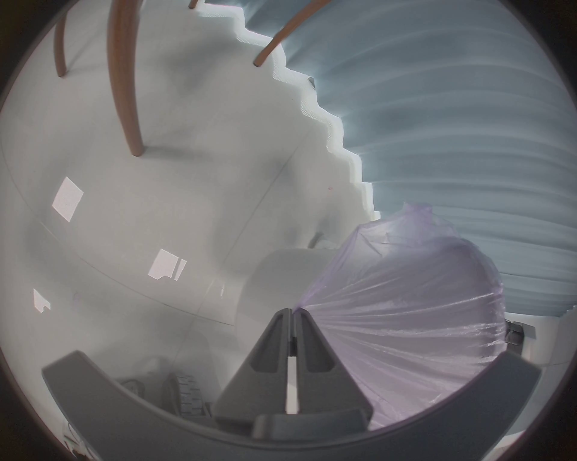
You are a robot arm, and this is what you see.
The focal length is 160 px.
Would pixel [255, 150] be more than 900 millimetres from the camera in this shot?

No.

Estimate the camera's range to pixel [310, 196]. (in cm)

55.2 centimetres.

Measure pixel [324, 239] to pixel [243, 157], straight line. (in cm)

41.7 centimetres.

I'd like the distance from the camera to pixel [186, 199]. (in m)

0.313 metres.

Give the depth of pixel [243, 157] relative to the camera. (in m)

0.383 metres.

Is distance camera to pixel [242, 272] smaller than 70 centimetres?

Yes.

